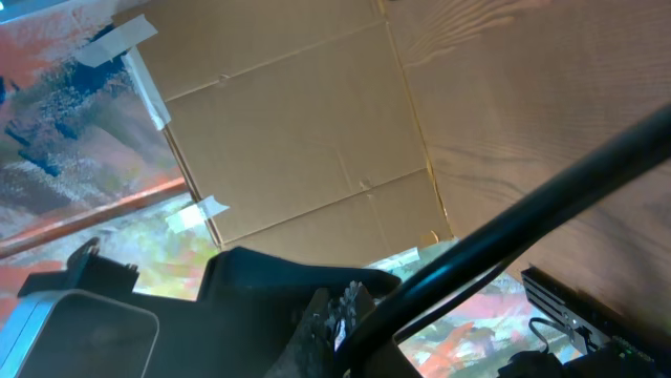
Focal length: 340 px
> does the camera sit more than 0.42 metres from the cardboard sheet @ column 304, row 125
Yes.
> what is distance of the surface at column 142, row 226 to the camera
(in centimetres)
~87.8 centimetres.
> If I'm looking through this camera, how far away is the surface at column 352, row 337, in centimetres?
~6.6 centimetres.
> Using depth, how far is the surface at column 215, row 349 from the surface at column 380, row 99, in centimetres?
~78.4 centimetres.
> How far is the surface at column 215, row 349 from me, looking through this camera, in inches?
~5.6 inches.
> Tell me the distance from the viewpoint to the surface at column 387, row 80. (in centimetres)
~84.5 centimetres.
